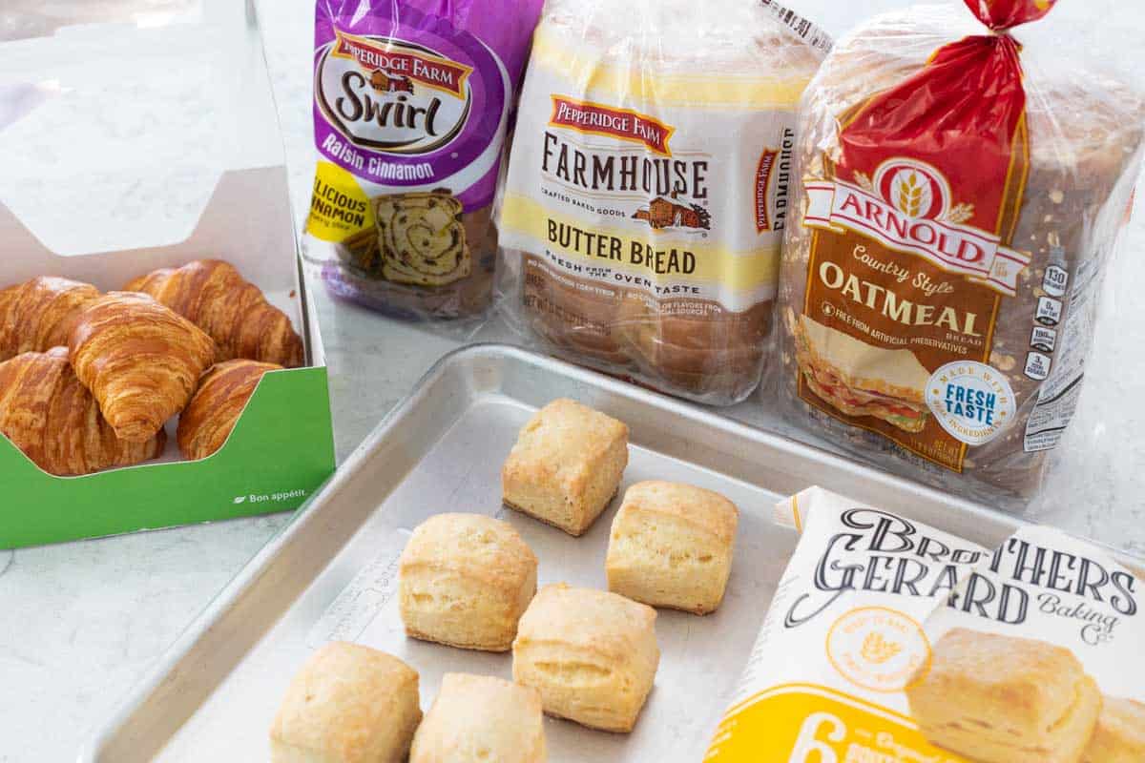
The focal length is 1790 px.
**Question:** What's the grasp width for the baked biscuit seen at column 588, row 655?
**Answer:** 2.5 inches

**Question:** What is the depth value of the baked biscuit seen at column 588, row 655?
**Answer:** 32.5 inches

